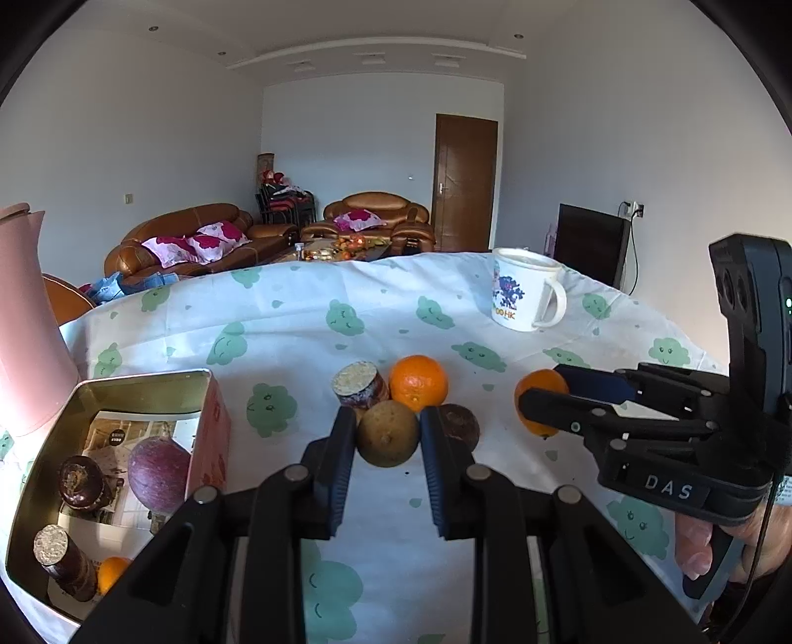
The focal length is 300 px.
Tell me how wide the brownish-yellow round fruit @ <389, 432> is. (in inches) 0.9
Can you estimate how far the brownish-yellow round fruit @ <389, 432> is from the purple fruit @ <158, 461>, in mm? 127
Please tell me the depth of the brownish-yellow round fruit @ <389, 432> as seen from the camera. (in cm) 10.8
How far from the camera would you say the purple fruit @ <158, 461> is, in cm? 11.7
